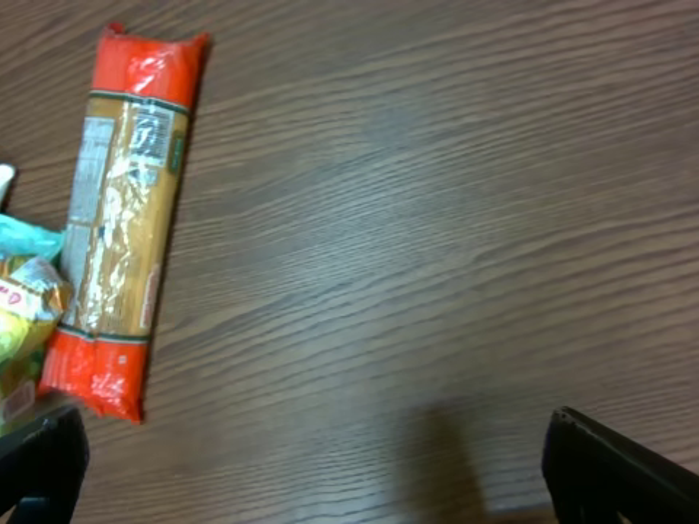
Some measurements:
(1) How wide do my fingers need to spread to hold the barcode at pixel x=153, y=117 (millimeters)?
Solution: Probably around 27 mm.
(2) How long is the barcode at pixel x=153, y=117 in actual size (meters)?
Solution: I'd put the barcode at pixel x=153, y=117 at 0.042 m.
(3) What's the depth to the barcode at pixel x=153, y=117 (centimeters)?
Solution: Maybe 35.3 cm.
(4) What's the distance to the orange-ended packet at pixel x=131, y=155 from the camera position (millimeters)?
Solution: It's 352 mm away.
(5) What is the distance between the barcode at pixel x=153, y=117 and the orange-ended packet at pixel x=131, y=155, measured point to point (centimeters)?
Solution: My estimate is 3.3 cm.
